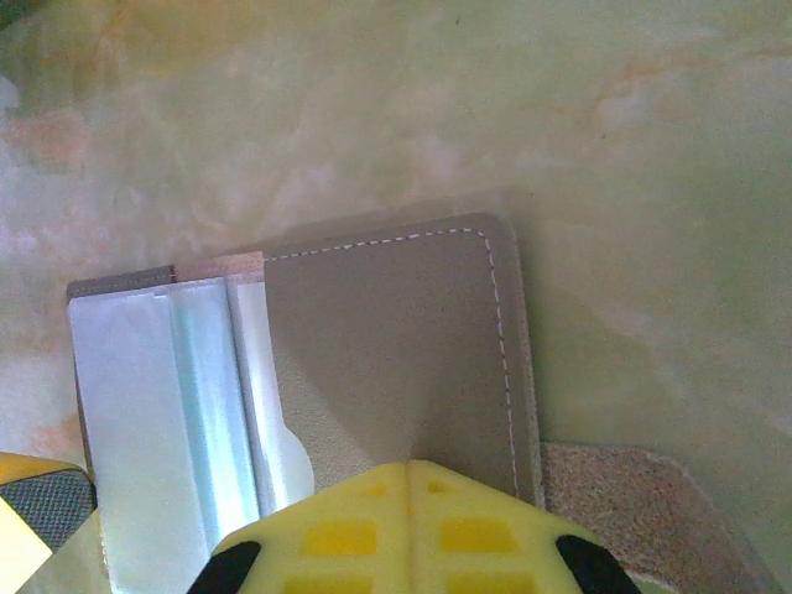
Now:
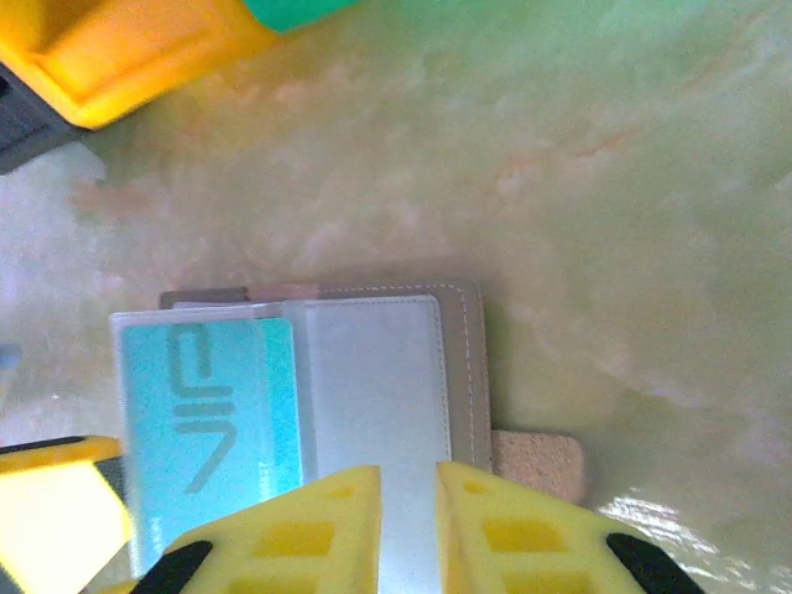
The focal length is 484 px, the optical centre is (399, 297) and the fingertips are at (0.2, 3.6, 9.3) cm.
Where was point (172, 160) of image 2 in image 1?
[89, 76]
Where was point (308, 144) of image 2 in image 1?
[283, 44]
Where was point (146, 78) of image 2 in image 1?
out of view
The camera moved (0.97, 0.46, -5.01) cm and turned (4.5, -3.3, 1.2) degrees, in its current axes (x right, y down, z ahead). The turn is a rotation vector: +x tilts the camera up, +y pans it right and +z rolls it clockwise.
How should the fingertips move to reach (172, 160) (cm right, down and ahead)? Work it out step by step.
Match in image 1: (89, 76)
Lens distortion: small
Without the rotation = (89, 76) rotated by (-4.5, 3.3, -1.2) degrees = (132, 133)
Parallax in x = 132 − 172 = -40 px
Pixels from centre = 132 − 399 = -267 px
Depth = (focal length × move right − pixels from centre × move ahead) ÷ parallax = (484 × 0.97 − (-267) × (-5.01)) ÷ (-40) = (469.48 − 1337.67) ÷ (-40) = -868.19 ÷ (-40) = 21.7 cm
Right of the camera = (x − centre x) × depth ÷ focal length = (172 − 399) × 21.7 ÷ 484 = -10.2 cm
Down from the camera = (y − centre y) × depth ÷ focal length = (160 − 297) × 21.7 ÷ 484 = -6.1 cm
Offset = (right, down, depth) − fingertips = (-10.2, -6.1, 21.7) − (0.2, 3.6, 9.3) = (-10.4, -9.7, 12.4) cm
Between the fingers? no
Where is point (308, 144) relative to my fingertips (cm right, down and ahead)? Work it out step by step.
Match in image 1: (283, 44)
Lens distortion: small
Without the rotation = (283, 44) rotated by (-4.5, 3.3, -1.2) degrees = (311, 95)
Parallax in y = 95 − 144 = -49 px
Pixels from centre = 95 − 297 = -202 px
Depth = (focal length × move down − pixels from centre × move ahead) ÷ parallax = (484 × 0.46 − (-202) × (-5.01)) ÷ (-49) = (222.64 − 1012.02) ÷ (-49) = -789.38 ÷ (-49) = 16.1 cm
Right of the camera = (x − centre x) × depth ÷ focal length = (308 − 399) × 16.1 ÷ 484 = -3.0 cm
Down from the camera = (y − centre y) × depth ÷ focal length = (144 − 297) × 16.1 ÷ 484 = -5.1 cm
Offset = (right, down, depth) − fingertips = (-3.0, -5.1, 16.1) − (0.2, 3.6, 9.3) = (-3.2, -8.7, 6.8) cm
Between the fingers? no
